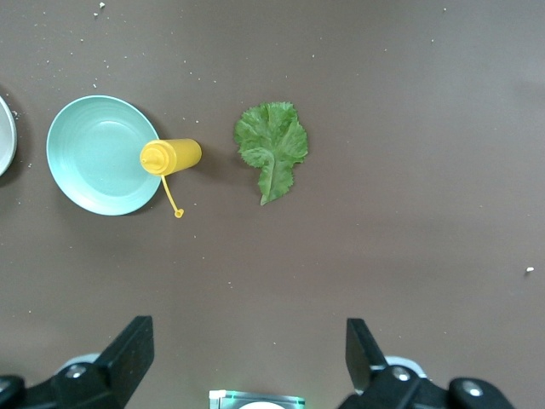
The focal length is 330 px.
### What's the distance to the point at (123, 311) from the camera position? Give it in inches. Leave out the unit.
25.2

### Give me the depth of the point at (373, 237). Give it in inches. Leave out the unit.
23.0

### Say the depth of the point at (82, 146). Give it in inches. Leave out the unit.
22.1

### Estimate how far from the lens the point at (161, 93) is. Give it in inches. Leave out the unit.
21.3

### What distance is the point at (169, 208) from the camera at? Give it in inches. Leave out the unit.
23.1

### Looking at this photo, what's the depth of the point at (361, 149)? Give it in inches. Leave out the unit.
21.6

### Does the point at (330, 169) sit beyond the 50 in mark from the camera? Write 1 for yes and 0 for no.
0

